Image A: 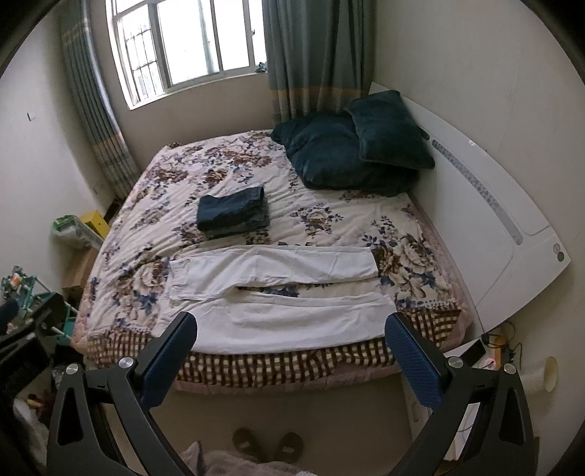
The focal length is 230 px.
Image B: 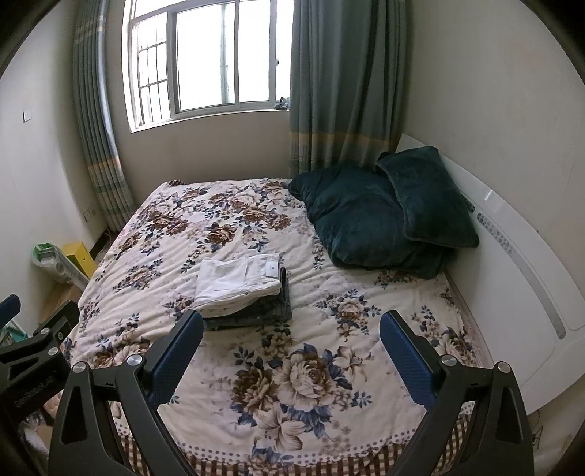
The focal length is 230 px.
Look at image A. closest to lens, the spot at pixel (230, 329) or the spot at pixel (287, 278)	The spot at pixel (230, 329)
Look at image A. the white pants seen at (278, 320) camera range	70.7 cm
